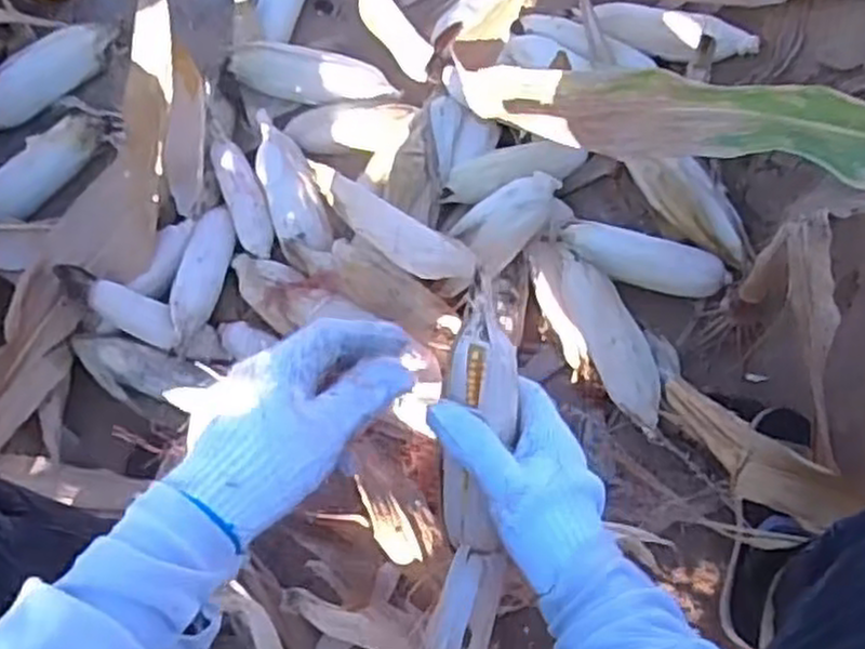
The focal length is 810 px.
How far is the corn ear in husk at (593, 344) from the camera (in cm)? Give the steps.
Opposite edges: (544, 239), (651, 432)
Physical size ~ 24.7 cm
Size in pixels = sqrt((651 - 544)**2 + (432 - 239)**2) = 221 px
Depth = focal length * physical size / size in pixels = 810 * 24.7 / 221 = 90.5 cm
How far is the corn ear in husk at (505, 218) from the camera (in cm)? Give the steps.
Opposite edges: (559, 181), (477, 264)
Physical size ~ 13.5 cm
Size in pixels = sqrt((559 - 477)**2 + (264 - 181)**2) = 117 px
Depth = focal length * physical size / size in pixels = 810 * 13.5 / 117 = 93.5 cm
